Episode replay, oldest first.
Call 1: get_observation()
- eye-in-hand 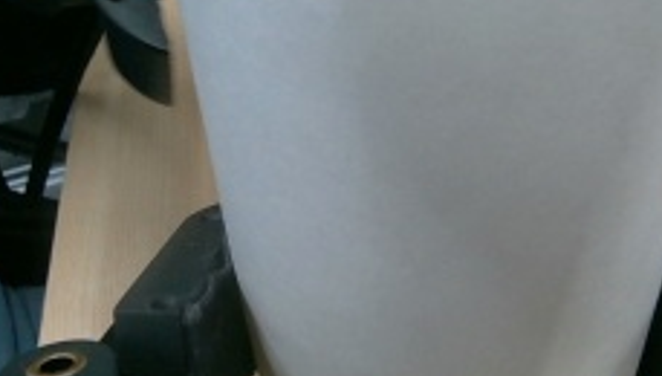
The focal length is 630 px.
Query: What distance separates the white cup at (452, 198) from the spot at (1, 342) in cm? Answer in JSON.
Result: {"estimate_cm": 27.4}
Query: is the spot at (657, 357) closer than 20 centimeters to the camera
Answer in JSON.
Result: {"estimate": true}
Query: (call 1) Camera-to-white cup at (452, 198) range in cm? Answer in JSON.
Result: {"estimate_cm": 5.5}
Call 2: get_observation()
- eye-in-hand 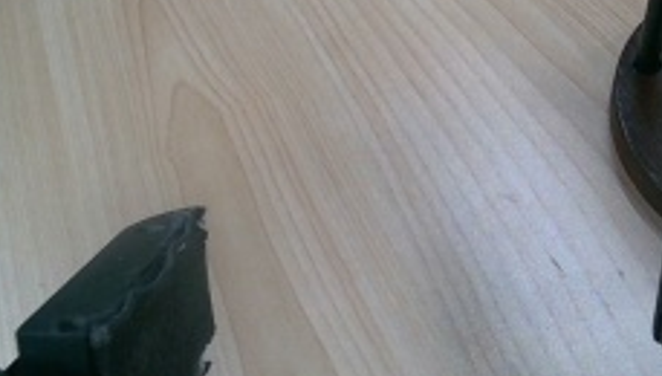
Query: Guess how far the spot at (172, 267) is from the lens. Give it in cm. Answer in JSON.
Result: {"estimate_cm": 8.4}
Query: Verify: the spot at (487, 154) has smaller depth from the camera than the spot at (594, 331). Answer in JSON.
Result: {"estimate": false}
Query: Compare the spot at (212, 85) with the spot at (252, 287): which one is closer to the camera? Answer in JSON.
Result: {"estimate": "spot at (252, 287)"}
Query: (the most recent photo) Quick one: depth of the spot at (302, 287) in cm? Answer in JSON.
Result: {"estimate_cm": 18.5}
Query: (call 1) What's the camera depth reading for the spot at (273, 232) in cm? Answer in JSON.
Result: {"estimate_cm": 6.6}
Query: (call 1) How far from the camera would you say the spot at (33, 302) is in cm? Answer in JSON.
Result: {"estimate_cm": 32.0}
